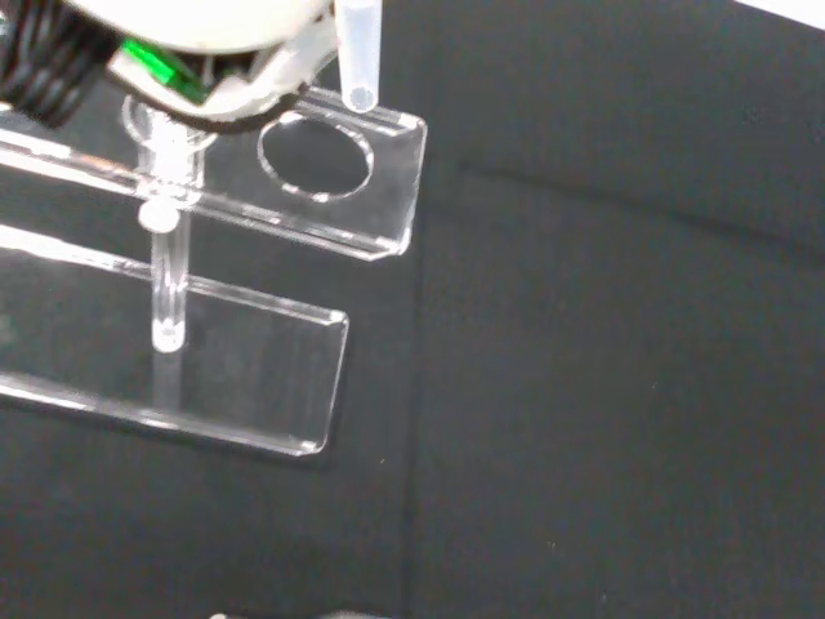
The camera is 42 centimetres above the table.
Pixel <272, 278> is 0 centimetres above the table.
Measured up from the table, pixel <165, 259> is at 8 centimetres.
